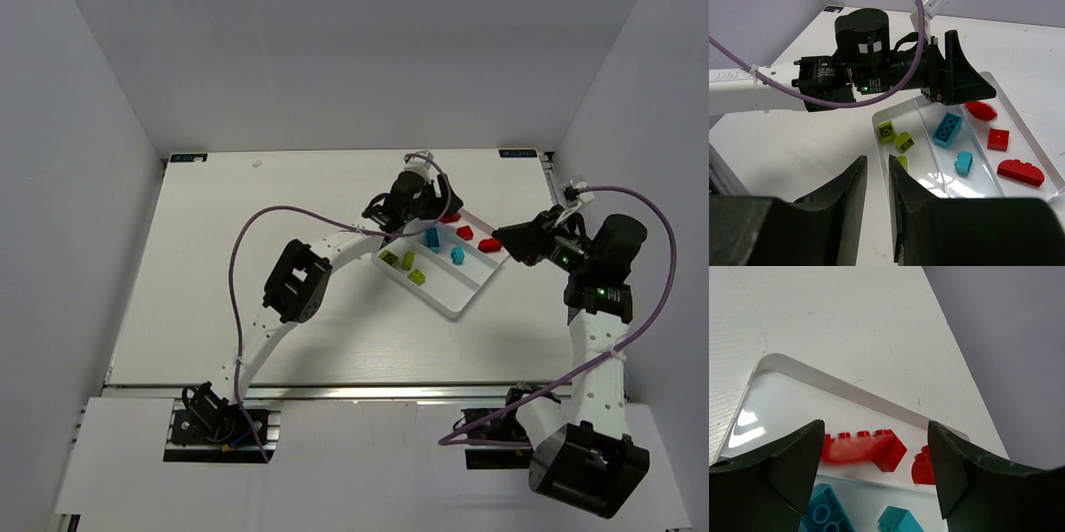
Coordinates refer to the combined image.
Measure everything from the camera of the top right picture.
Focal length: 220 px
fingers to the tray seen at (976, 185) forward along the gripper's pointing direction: 8.9 centimeters
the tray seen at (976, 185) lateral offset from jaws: 15.9 centimeters right
